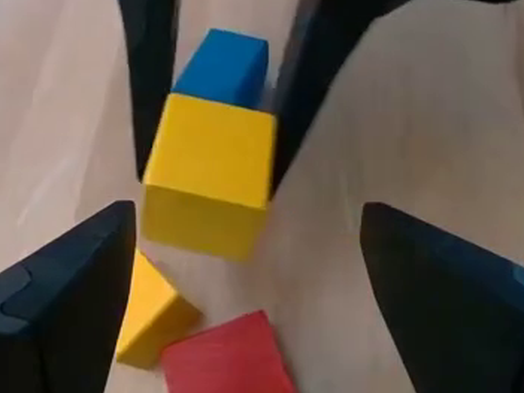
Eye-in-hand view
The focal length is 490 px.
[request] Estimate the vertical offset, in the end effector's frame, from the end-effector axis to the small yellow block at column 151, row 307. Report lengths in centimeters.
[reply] 4.9 cm down.
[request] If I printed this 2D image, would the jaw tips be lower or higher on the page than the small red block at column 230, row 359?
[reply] Higher.
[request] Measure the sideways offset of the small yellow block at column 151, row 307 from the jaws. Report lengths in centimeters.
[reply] 2.7 cm to the left.
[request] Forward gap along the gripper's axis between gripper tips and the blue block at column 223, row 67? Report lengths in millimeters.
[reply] Approx. 111 mm.
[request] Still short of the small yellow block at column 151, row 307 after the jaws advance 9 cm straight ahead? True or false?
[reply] False.
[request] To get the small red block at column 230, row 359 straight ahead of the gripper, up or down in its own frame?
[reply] Down.
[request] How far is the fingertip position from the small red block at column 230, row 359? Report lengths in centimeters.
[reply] Approx. 6.6 cm.
